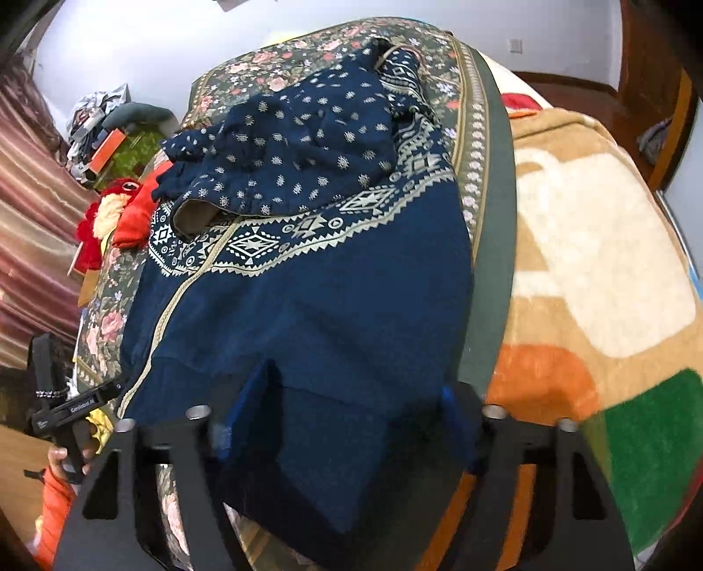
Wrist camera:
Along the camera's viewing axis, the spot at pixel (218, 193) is 23 cm out.
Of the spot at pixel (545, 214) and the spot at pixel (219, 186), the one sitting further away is the spot at pixel (219, 186).
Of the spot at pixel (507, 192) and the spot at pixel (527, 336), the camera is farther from the spot at pixel (507, 192).
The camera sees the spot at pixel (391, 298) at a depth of 14 cm.
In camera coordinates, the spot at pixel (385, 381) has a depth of 11 cm.
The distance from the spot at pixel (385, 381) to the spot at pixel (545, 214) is 18 cm.
